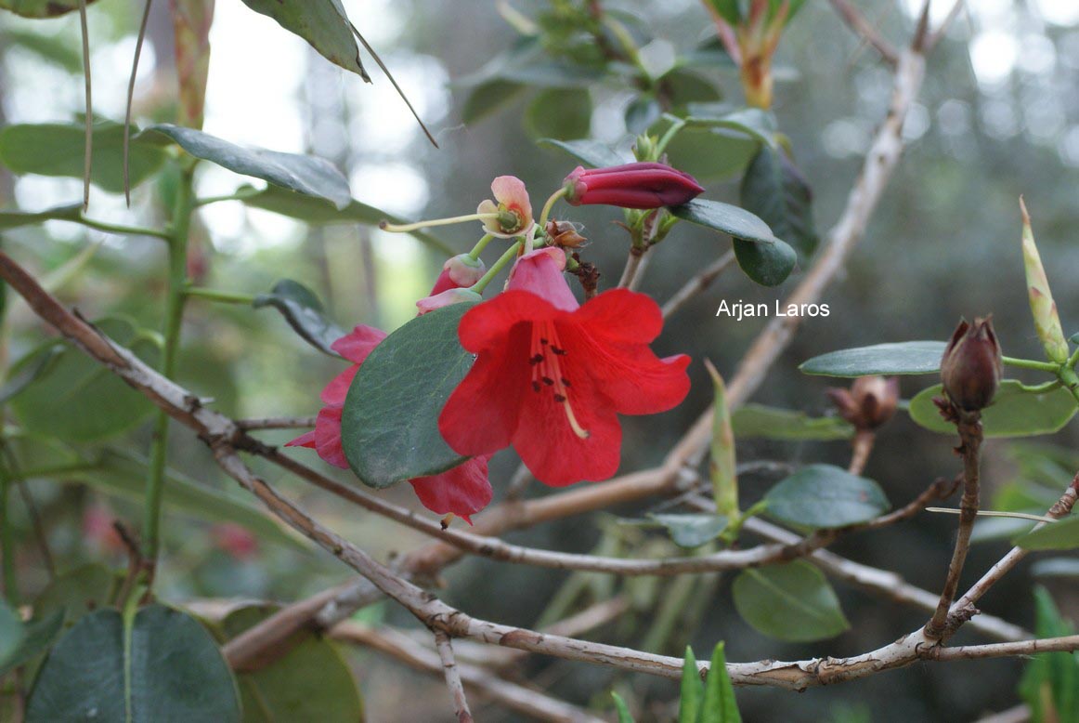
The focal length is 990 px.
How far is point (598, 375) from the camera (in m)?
0.195
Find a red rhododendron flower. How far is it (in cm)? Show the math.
Position in the image: (559, 374)
Endpoints: (438, 421), (658, 335)
Span in the image = sqrt((658 - 438)^2 + (421 - 335)^2) = 236 px
Actual span ≈ 4.4 cm
Distance = focal length * actual span / span in the image = 990 * 4.4 / 236 = 18.5 cm
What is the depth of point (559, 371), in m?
0.194
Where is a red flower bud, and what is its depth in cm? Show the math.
Position in the image: (631, 186)
Endpoints: (564, 185), (704, 189)
Span in the image = sqrt((704 - 564)^2 + (189 - 185)^2) = 140 px
Actual span ≈ 2.6 cm
Distance = focal length * actual span / span in the image = 990 * 2.6 / 140 = 18.4 cm
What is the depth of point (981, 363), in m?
0.145
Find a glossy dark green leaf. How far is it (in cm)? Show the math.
Position in the image: (331, 212)
Endpoints: (245, 196), (452, 250)
Span in the image = sqrt((452 - 245)^2 + (250 - 196)^2) = 214 px
Actual span ≈ 5.4 cm
Distance = focal length * actual span / span in the image = 990 * 5.4 / 214 = 25.0 cm
